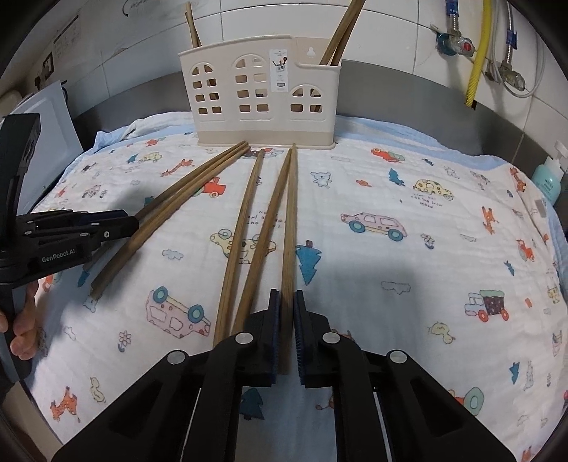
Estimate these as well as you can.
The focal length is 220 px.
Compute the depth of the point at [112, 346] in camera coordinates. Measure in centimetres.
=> The depth is 10.3 centimetres.
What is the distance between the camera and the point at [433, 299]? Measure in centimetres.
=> That's 12.2 centimetres.
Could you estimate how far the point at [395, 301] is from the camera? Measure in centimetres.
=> About 12.4 centimetres from the camera.
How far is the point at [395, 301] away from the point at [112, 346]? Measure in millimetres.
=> ~194 millimetres
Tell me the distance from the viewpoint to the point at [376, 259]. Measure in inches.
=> About 5.7 inches from the camera.
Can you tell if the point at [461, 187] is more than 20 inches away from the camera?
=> No.
